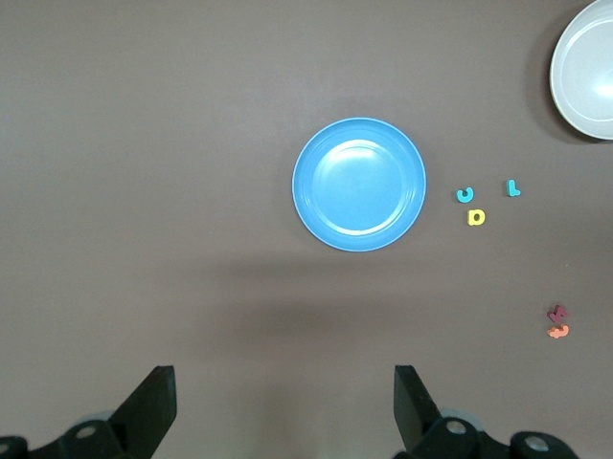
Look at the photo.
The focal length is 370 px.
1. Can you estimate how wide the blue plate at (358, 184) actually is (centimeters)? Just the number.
19.6
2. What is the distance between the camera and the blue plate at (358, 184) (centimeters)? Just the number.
56.6
